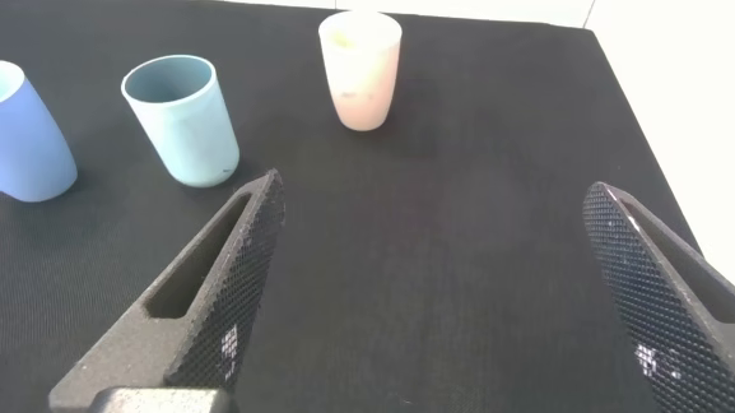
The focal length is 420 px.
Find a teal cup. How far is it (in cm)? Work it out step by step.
Location: (185, 117)
Endpoints: (151, 140), (223, 98)
Apparent size = sqrt((223 - 151)**2 + (140 - 98)**2) = 83 px
Real size ~ 6.9 cm
Distance from the camera = focal length * real size / apparent size = 420 * 6.9 / 83 = 34.9 cm
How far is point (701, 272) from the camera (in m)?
0.093
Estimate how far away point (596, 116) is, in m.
0.494
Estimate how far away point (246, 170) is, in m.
0.410
